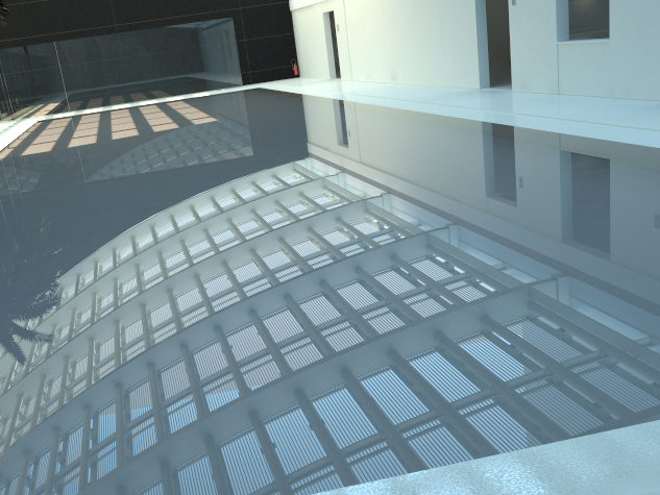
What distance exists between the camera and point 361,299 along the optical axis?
593cm

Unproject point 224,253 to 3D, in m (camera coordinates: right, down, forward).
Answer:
(-0.90, 0.06, 7.86)

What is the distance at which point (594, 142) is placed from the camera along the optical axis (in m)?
11.4

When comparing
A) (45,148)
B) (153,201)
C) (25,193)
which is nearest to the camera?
(153,201)

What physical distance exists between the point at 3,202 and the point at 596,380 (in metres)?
10.9

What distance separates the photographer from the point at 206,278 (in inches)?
278

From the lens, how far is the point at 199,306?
6.26 m

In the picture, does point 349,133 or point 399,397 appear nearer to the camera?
point 399,397

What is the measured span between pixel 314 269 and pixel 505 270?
1.47 metres

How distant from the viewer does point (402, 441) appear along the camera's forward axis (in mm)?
3734

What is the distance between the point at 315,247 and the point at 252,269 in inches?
27.6

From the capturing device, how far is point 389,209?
883 cm

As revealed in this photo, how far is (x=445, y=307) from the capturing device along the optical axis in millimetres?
5518

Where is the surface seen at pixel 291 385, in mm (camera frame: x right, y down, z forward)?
(-194, 689, 4553)

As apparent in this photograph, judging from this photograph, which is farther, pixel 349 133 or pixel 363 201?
pixel 349 133

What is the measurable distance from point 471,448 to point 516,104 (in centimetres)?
1366

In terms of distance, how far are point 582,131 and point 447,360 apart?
8.39 metres

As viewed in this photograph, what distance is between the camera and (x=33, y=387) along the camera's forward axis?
502 cm

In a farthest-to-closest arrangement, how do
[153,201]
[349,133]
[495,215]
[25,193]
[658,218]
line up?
[349,133] → [25,193] → [153,201] → [495,215] → [658,218]

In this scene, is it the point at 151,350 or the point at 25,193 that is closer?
the point at 151,350

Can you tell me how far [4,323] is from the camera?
650 centimetres

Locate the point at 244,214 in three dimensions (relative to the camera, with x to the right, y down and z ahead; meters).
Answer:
(-0.89, -0.33, 9.66)

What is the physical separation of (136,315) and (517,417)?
10.7 ft
